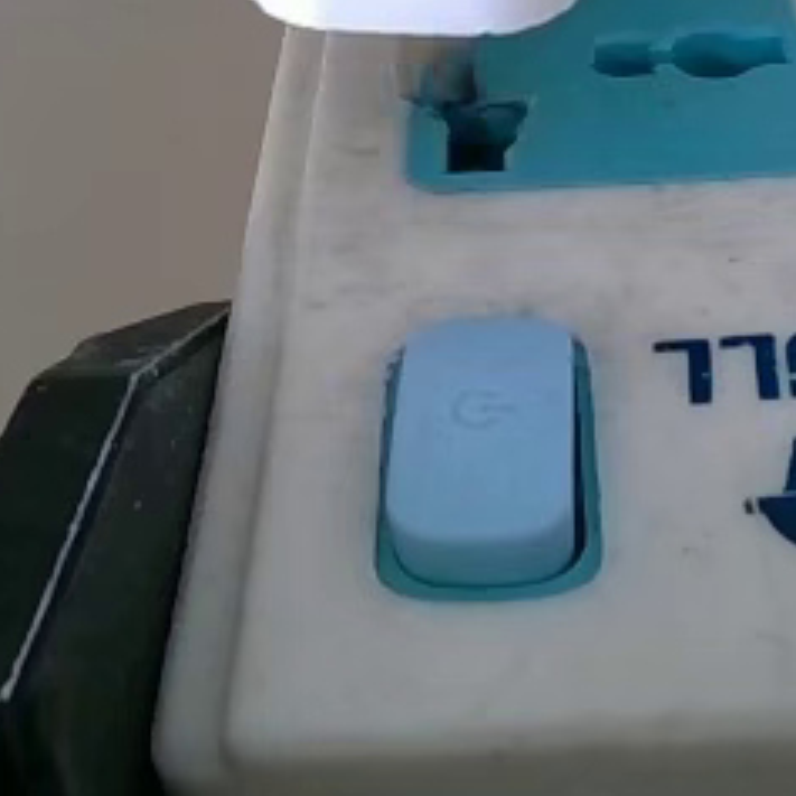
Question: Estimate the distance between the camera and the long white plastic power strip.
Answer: 8.1 cm

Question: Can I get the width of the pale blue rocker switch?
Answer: 1.1 cm

